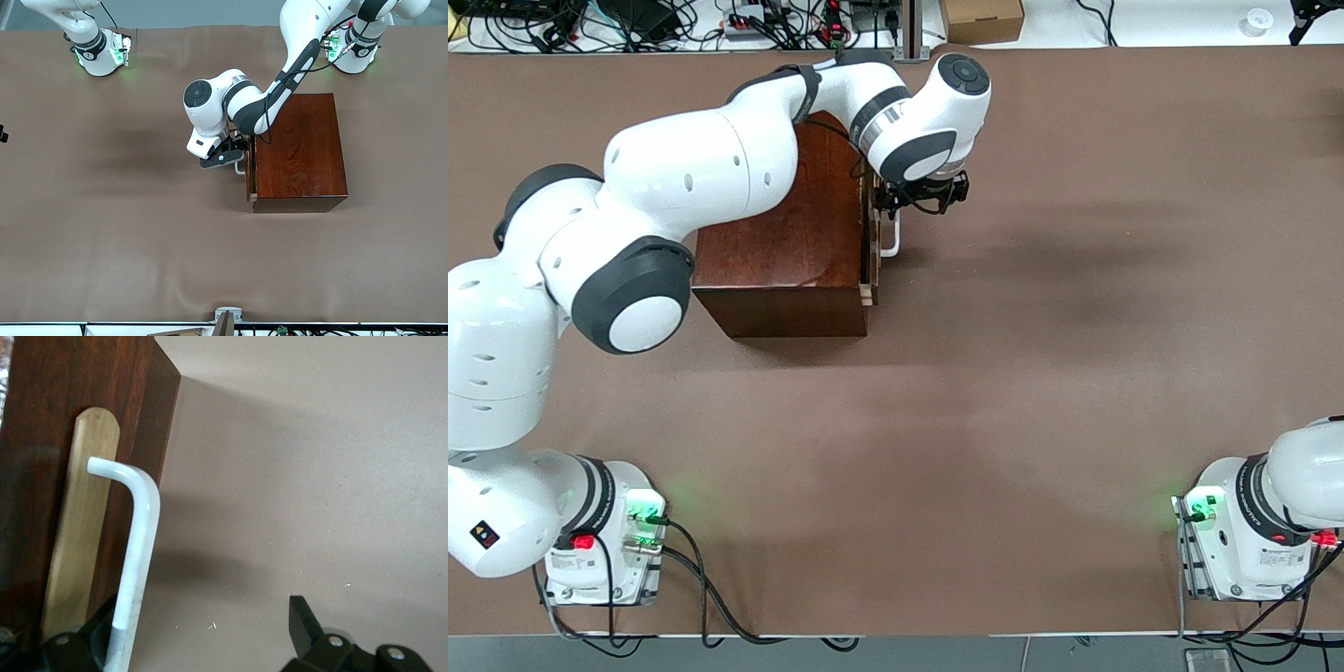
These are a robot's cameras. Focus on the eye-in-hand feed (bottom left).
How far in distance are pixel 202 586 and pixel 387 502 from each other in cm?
19.2

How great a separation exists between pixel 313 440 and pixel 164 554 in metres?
0.18

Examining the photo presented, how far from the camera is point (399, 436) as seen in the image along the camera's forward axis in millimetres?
237

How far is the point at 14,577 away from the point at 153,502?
2.48 inches

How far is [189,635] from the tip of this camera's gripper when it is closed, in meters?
0.14

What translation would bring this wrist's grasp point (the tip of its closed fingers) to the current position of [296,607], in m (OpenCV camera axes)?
(0.045, -0.012, -0.029)

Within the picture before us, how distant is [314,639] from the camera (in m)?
0.11

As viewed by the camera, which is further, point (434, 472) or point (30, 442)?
point (434, 472)

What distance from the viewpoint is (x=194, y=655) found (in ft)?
0.92

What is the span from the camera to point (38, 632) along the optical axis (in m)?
0.12

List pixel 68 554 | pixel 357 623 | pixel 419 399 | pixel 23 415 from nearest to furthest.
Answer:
pixel 23 415
pixel 68 554
pixel 419 399
pixel 357 623

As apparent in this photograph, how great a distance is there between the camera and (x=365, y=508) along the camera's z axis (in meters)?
0.25

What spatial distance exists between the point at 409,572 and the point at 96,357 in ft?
0.94

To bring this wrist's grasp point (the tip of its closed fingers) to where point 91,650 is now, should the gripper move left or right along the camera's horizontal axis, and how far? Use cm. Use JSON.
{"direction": "left", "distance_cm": 4.5}

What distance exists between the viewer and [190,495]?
0.891 feet

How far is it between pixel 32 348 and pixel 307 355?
0.725 feet

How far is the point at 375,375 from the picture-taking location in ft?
0.78

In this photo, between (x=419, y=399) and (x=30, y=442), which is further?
(x=419, y=399)

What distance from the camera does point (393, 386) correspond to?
0.23 meters

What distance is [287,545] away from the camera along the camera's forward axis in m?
0.26

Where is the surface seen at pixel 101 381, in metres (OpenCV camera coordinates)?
(-0.063, -0.064, 0.136)

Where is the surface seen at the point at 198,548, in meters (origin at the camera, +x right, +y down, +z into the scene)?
(-0.029, 0.042, 0.274)

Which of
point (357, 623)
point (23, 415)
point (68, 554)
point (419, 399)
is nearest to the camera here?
point (23, 415)

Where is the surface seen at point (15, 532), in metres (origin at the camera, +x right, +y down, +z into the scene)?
(-0.083, 0.010, 0.106)

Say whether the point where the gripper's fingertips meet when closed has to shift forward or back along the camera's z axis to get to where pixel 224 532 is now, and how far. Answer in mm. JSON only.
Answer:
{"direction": "forward", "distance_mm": 104}

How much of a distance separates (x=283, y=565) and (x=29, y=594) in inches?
7.98

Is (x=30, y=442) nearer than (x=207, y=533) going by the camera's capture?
Yes
